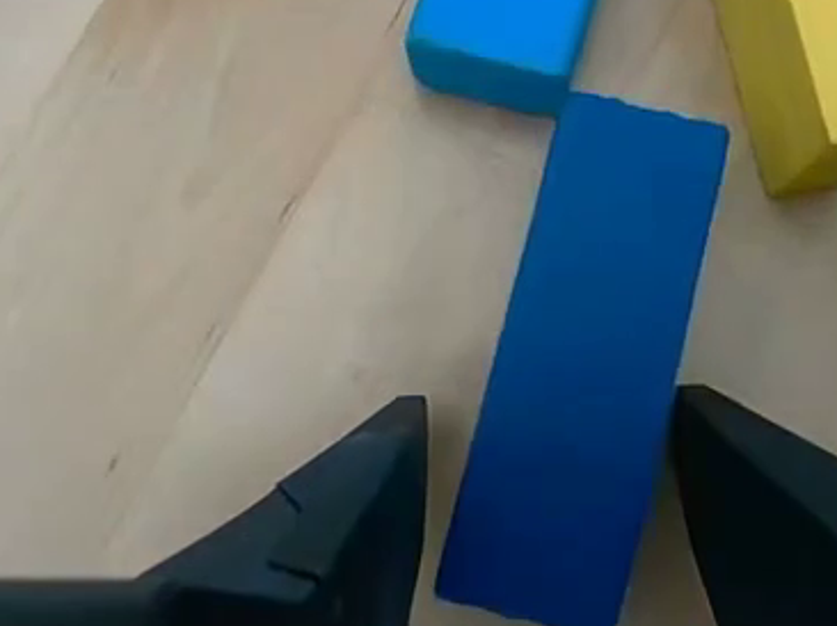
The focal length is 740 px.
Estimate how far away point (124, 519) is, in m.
0.111
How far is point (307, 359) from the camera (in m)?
0.113
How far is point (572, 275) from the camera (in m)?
0.099
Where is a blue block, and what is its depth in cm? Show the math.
Pixel: (556, 487)
Endpoints: (523, 619), (657, 113)
Size in the image = sqrt((657 - 523)^2 + (619 - 113)^2) = 523 px
Actual size: about 6.9 cm
Depth = focal length * actual size / size in the image = 740 * 6.9 / 523 = 9.8 cm
